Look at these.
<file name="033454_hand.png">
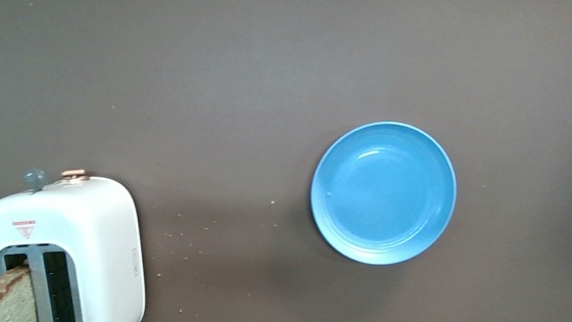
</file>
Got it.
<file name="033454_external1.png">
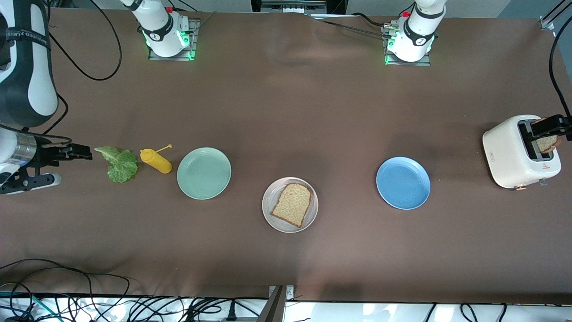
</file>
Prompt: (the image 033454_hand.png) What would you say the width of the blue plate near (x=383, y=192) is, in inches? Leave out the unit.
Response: 7.8

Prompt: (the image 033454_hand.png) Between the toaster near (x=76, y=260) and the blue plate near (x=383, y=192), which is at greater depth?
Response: blue plate

